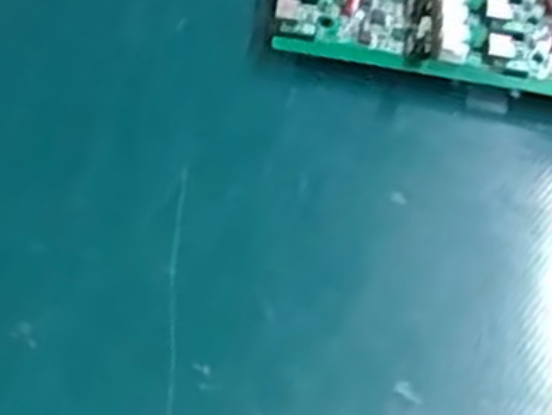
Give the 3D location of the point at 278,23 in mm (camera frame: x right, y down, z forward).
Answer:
(1, -54, 294)

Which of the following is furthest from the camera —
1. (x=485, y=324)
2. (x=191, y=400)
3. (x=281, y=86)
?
(x=281, y=86)

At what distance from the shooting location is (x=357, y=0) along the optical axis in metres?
0.300

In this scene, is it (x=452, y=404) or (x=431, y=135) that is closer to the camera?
(x=452, y=404)

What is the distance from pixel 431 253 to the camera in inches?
10.52

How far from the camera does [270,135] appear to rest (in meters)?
0.280

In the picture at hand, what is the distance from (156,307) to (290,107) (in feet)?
0.248

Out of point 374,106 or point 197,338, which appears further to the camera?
point 374,106

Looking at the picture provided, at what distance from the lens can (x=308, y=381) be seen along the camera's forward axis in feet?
0.789

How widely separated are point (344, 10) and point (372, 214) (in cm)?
6.7

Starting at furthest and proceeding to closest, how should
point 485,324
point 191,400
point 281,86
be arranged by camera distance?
point 281,86, point 485,324, point 191,400

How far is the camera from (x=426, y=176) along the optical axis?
281mm

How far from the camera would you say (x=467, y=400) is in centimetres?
24.6

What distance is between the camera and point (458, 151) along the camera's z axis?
0.290 m

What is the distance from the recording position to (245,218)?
261 millimetres

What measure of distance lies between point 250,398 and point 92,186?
0.072 meters

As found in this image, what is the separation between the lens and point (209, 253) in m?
0.254

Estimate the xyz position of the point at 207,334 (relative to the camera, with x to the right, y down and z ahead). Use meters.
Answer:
(-0.016, 0.030, 0.240)

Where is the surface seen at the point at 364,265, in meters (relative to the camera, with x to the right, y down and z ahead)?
(0.023, 0.015, 0.261)

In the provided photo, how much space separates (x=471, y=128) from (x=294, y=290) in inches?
3.18

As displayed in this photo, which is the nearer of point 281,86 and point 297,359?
point 297,359

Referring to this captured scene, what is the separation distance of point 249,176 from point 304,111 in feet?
0.098

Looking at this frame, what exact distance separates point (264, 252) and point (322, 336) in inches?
1.03
